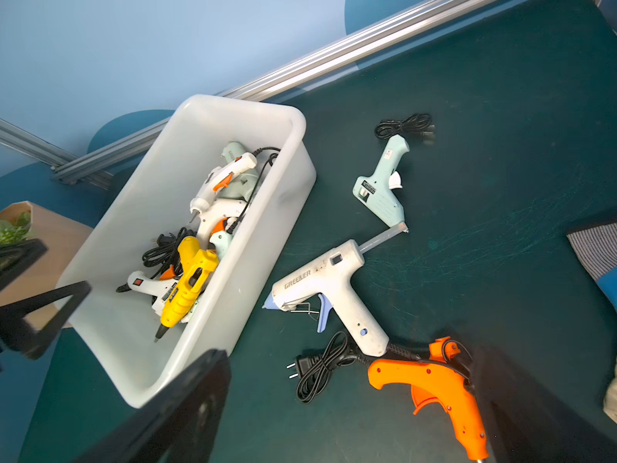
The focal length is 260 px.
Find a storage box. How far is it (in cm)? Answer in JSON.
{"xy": [115, 320], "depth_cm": 37.7}
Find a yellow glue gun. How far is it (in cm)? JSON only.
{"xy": [200, 261], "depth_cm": 38.6}
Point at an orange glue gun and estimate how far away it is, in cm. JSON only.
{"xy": [436, 381], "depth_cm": 29.1}
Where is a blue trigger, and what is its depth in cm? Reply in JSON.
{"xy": [326, 306], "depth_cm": 36.9}
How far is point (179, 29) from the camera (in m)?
0.47
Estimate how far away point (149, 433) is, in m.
0.06
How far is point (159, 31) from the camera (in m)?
0.47
